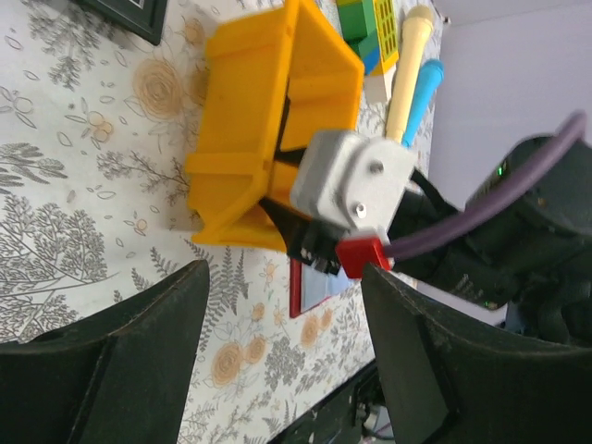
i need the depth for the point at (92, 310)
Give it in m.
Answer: About 0.224 meters from the camera.
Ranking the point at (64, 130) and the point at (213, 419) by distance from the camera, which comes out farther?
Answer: The point at (213, 419) lies farther out.
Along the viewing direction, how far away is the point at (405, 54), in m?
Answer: Roughly 0.588 meters from the viewpoint.
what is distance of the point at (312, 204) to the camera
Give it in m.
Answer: 0.172 meters, roughly.
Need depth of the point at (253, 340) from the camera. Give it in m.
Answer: The point at (253, 340) sits about 0.361 meters away.
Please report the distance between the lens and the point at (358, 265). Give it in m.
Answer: It's 0.183 meters away.
